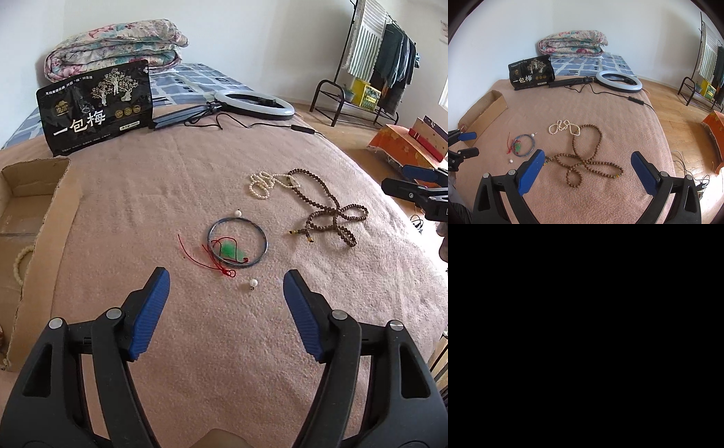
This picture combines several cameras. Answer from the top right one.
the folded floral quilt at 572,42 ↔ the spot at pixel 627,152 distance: 113.3 centimetres
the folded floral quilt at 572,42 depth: 89.9 centimetres
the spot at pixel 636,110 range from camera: 35.6 centimetres
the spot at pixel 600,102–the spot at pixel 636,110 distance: 13.8 centimetres
